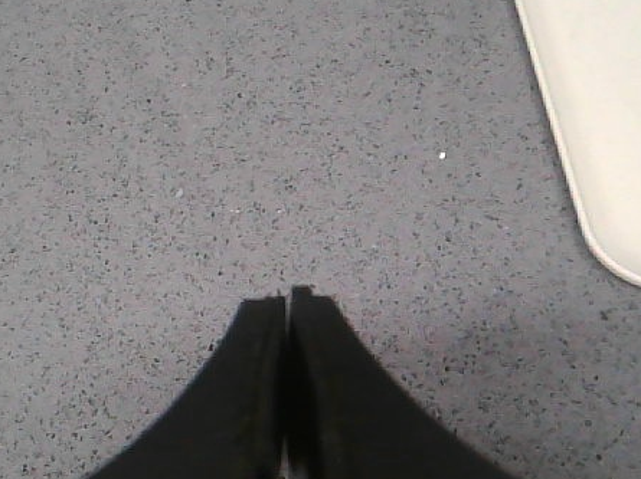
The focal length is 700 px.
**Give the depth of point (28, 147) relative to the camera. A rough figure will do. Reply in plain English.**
Seen from the camera, point (28, 147) lies at a depth of 41 centimetres.

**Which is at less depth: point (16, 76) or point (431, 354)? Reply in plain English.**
Comparing point (16, 76) with point (431, 354), the nearer to the camera is point (431, 354).

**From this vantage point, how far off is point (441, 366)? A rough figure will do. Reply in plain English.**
From where the picture was taken, point (441, 366) is about 33 centimetres away.

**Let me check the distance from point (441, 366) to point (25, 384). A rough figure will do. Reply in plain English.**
The distance of point (441, 366) from point (25, 384) is about 20 centimetres.

